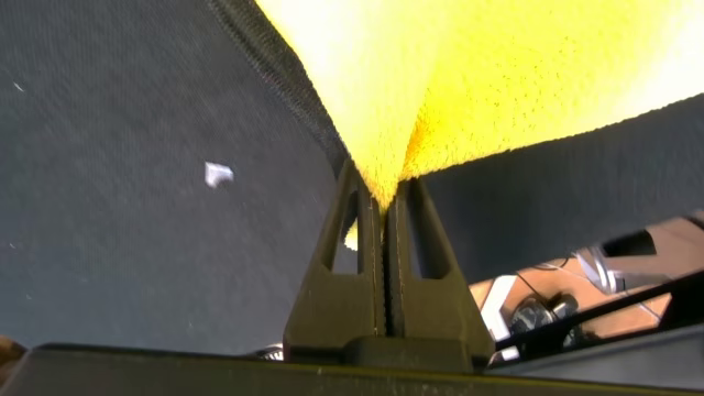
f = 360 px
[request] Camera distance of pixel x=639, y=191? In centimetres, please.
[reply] Somewhere near 18.6 centimetres.
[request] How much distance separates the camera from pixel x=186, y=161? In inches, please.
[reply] 7.1 inches, roughly.
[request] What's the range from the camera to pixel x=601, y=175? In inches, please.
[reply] Estimated at 7.1 inches.
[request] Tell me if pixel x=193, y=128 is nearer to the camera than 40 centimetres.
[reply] yes
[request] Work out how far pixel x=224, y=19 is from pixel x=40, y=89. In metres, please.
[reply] About 0.097 metres, straight-line.
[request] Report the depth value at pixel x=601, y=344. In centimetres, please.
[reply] It's roughly 19.8 centimetres from the lens.
